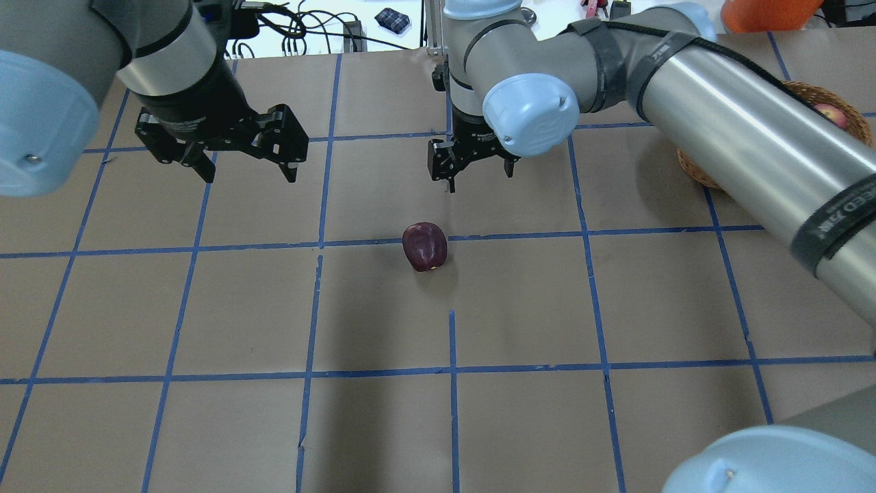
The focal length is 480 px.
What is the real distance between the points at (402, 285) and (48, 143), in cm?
64.5
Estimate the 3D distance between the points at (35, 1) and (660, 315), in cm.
83.8
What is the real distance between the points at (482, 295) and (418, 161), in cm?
30.5
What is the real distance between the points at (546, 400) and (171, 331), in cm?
65.3
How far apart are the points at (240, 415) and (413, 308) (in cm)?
32.8
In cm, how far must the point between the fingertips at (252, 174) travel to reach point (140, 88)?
18.5
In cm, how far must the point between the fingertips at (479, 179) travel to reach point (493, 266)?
18.9
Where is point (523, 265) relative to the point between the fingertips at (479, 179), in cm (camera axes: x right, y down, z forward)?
9.0, 13.6, 12.2
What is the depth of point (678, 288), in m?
0.825
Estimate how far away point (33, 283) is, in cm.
89.9
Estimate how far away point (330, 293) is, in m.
0.854
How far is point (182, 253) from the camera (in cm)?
90.4
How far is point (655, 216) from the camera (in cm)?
87.4
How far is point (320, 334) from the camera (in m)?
0.823
